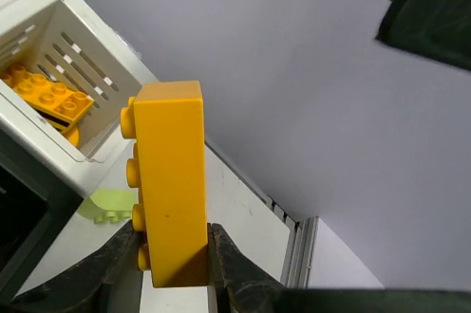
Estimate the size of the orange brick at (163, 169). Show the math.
True size ≈ 6.7 cm
Opposite edges: (160, 83), (169, 286)
Size in pixels = √((169 − 160)² + (286 − 83)²) = 203 px
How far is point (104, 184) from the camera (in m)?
0.356
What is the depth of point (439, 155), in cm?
46.0
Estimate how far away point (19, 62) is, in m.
0.261
